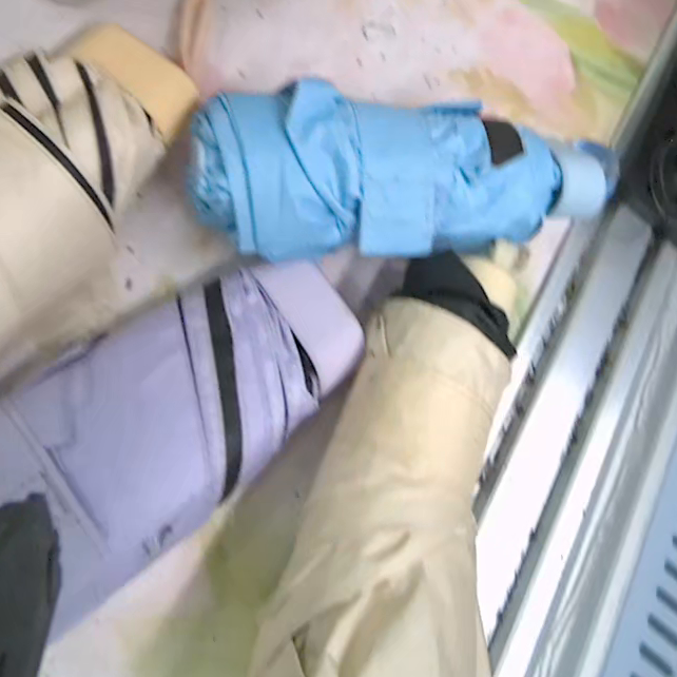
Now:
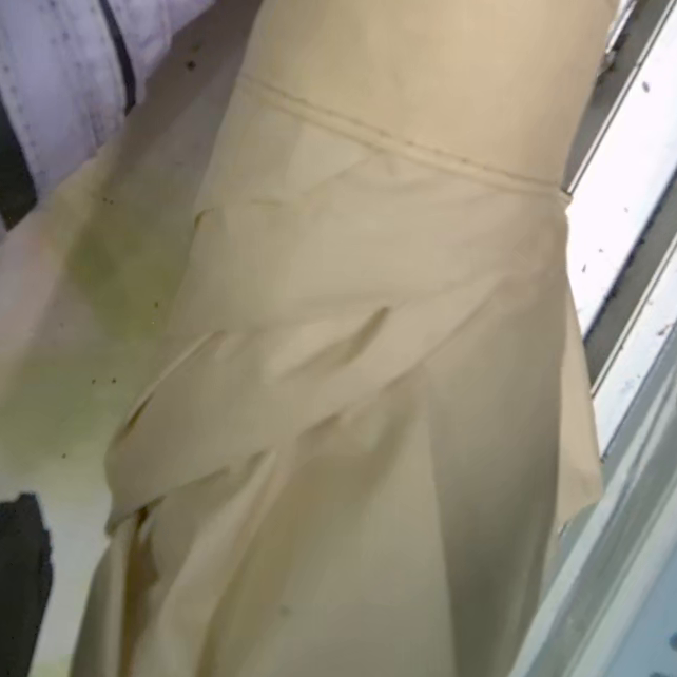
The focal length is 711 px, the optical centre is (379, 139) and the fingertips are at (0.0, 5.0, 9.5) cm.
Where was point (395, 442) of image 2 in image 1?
[413, 590]
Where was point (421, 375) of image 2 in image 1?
[422, 564]
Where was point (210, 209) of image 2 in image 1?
[323, 496]
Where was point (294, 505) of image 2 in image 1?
[372, 618]
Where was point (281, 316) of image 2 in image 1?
[366, 533]
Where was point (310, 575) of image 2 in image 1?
[384, 639]
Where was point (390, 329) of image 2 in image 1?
[410, 542]
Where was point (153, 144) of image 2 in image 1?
[261, 484]
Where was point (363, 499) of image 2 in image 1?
[401, 614]
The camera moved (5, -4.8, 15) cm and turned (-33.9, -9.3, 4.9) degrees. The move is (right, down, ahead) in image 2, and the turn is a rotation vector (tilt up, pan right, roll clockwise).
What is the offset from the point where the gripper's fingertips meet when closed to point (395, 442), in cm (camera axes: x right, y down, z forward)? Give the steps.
Same point in image 1: (413, 590)
Lens distortion: small, but non-square pixels can throw off triangulation
Depth by eye ≈ 8.5 cm
Right of the camera ≈ 0.2 cm
Down from the camera ≈ 3.4 cm
From the fingertips = (right, down, depth) − fingertips = (0.2, 3.4, 8.5) − (0.0, 5.0, 9.5) = (0.2, -1.6, -1.0) cm
If I closed now, would that point be between the fingertips? no
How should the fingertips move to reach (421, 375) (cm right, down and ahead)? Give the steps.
Same point in image 1: (422, 564)
Lens distortion: small, but non-square pixels can throw off triangulation
Depth by eye ≈ 8.8 cm
Right of the camera = (x − centre x) × depth / focal length = (421 − 379) × 8.8 / 711 = 0.5 cm
Down from the camera = (y − centre y) × depth / focal length = (375 − 139) × 8.8 / 711 = 2.9 cm
From the fingertips = (right, down, depth) − fingertips = (0.5, 2.9, 8.8) − (0.0, 5.0, 9.5) = (0.5, -2.1, -0.7) cm
If I closed now, would that point be between the fingertips? no
